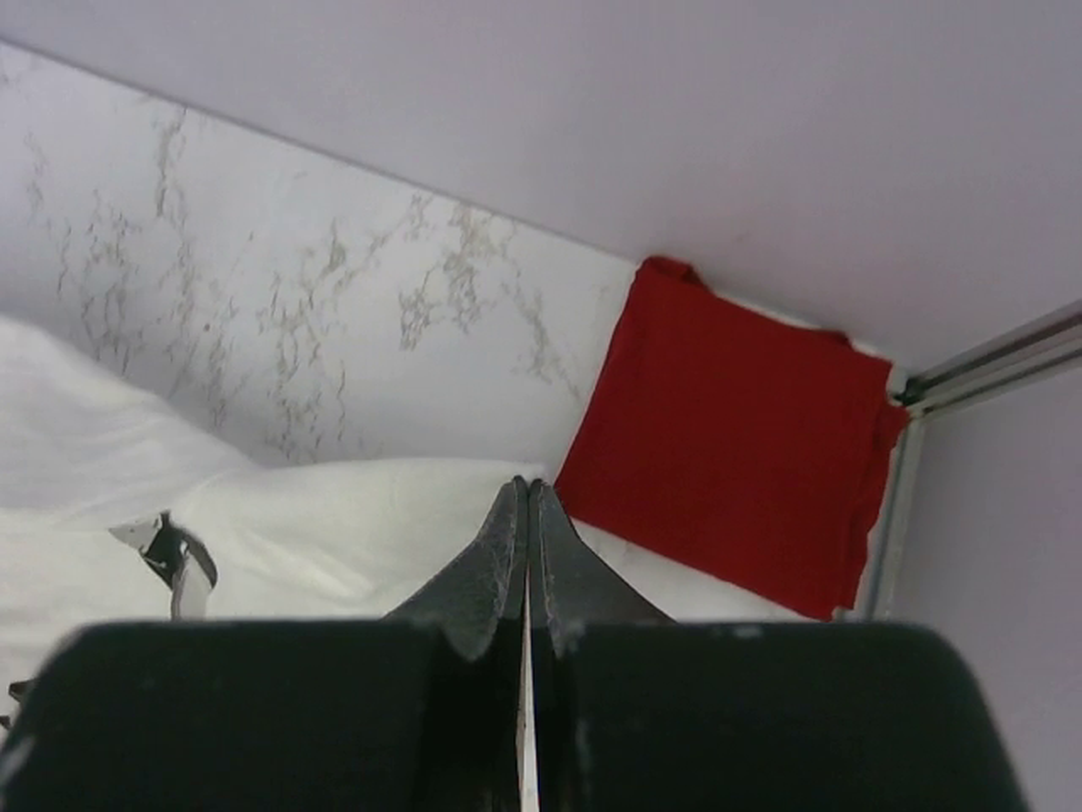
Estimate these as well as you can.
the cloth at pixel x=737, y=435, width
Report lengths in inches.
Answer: 8.8 inches
